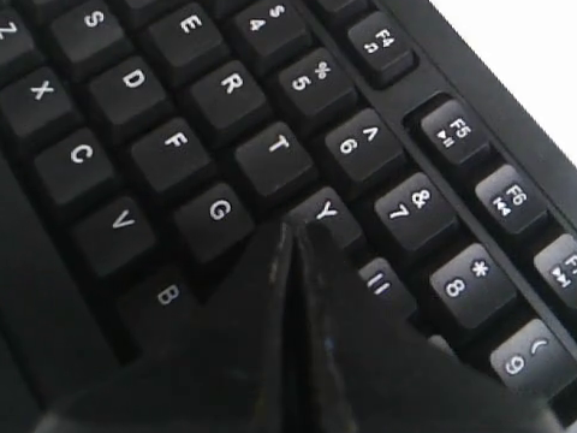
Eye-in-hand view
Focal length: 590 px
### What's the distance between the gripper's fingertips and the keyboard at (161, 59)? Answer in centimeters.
6.3 cm away.

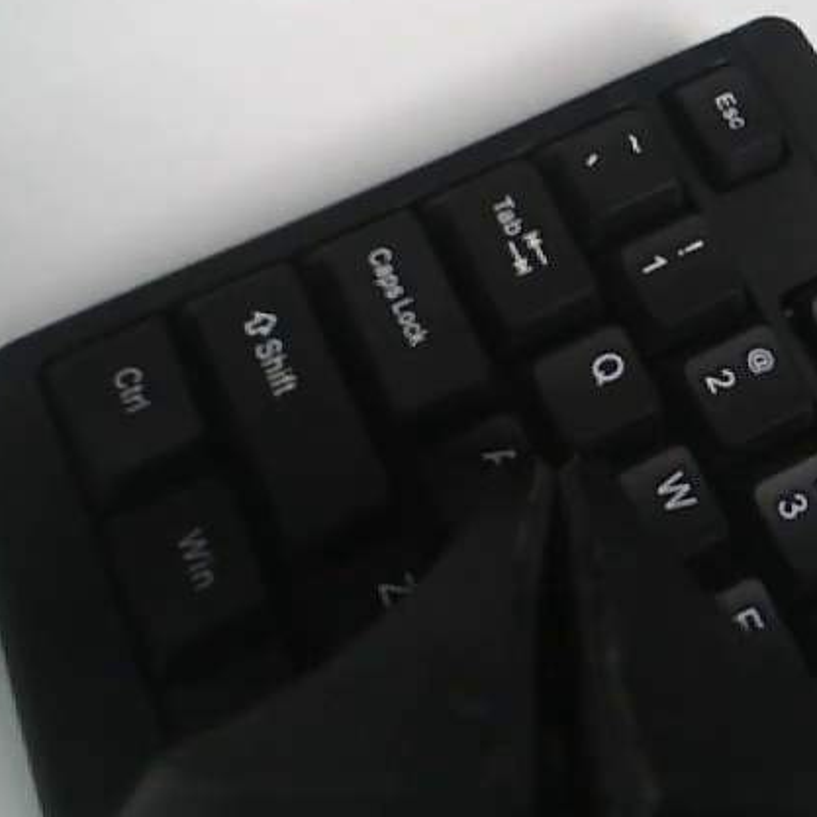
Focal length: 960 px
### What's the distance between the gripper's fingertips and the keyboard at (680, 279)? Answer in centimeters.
4.5 cm away.

